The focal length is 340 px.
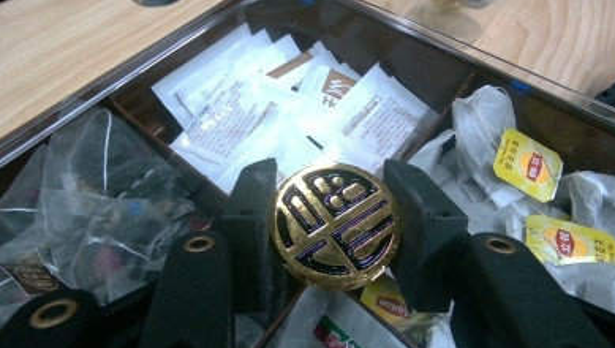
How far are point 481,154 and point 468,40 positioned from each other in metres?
0.152

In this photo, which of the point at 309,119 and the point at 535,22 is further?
the point at 535,22

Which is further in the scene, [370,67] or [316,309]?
[370,67]

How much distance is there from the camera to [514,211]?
0.156 metres

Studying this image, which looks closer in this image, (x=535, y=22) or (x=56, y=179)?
(x=56, y=179)

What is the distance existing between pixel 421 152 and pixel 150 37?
22.7 cm

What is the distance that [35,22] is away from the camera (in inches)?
10.54

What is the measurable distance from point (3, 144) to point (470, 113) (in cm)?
19.9

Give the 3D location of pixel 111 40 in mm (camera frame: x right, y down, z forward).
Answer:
(-151, -103, 259)

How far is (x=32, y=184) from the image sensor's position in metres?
0.135

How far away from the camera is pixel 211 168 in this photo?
162 millimetres

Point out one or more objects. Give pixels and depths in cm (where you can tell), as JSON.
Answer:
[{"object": "clear lid", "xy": [199, 35]}, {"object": "sachets", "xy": [279, 113], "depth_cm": 18.0}]

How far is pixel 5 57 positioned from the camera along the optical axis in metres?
0.246

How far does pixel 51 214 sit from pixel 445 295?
13.9 centimetres

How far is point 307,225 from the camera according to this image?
86 millimetres

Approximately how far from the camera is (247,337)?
0.107 meters

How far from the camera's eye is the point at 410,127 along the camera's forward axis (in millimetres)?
186

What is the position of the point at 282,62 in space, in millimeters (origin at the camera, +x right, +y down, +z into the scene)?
(-15, -67, 207)
